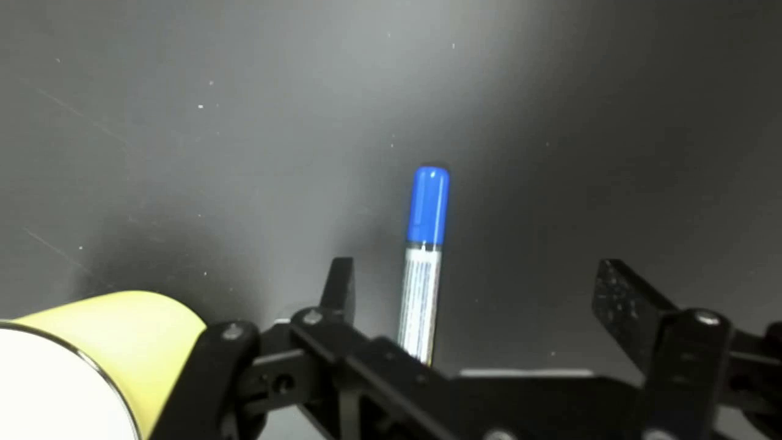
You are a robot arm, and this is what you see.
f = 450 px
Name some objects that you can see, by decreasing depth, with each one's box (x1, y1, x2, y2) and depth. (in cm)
blue capped marker: [398, 166, 450, 364]; 21.5 cm
yellow cup: [13, 292, 205, 439]; 17.4 cm

